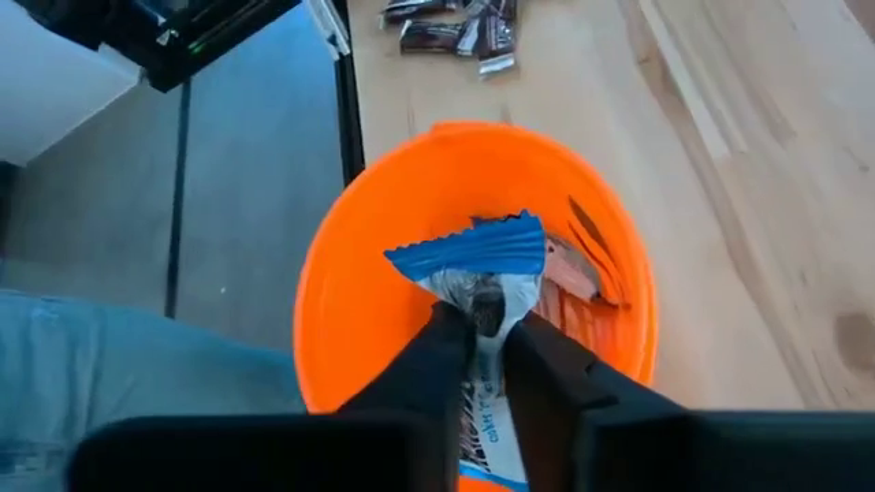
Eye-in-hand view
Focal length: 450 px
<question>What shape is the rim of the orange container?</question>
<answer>Its rim is round.</answer>
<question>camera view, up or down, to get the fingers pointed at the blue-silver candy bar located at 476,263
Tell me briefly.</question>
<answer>Nudge it up.</answer>
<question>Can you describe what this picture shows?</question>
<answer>A dark gripper holds a blue and silver wrapped item over an orange container on a wooden table, with a few small brown wrapped pieces nearby.</answer>
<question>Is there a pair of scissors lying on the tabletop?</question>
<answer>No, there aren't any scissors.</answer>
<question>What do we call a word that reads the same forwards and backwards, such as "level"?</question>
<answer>A word like that is called a palindrome.</answer>
